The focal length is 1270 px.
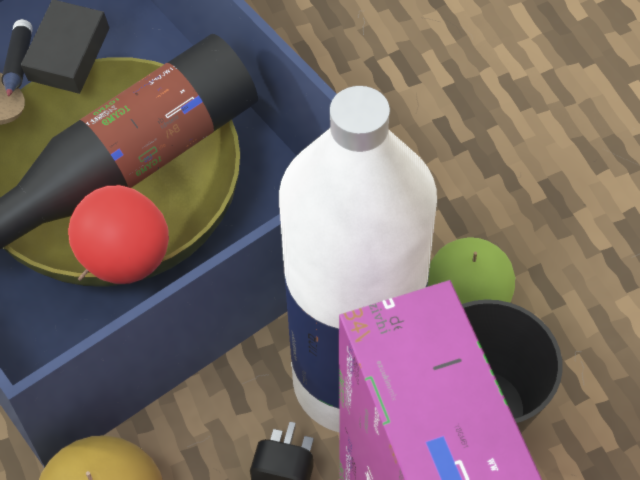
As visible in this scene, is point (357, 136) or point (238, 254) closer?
point (357, 136)

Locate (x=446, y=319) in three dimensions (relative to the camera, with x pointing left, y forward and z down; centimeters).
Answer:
(-6.0, 60.8, 3.8)

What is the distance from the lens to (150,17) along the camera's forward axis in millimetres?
1084

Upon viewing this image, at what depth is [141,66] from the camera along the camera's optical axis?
981 mm

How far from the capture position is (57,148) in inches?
34.51

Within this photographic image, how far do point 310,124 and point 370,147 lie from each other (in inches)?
11.87

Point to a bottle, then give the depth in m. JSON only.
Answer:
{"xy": [349, 236], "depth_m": 0.678}

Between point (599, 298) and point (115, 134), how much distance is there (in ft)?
1.22

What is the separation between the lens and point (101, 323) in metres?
0.93

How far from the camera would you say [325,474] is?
86.9 centimetres

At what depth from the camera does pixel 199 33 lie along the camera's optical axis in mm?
1038

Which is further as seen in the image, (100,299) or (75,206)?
(100,299)

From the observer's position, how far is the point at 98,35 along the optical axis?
3.177 feet

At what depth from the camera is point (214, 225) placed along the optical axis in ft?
2.97

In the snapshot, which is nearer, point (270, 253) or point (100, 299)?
point (270, 253)

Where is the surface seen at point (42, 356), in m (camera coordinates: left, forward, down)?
(0.200, 0.916, 0.084)

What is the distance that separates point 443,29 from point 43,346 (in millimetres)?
427

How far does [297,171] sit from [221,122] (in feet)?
0.77

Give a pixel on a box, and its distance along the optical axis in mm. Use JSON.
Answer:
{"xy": [65, 46], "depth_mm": 954}
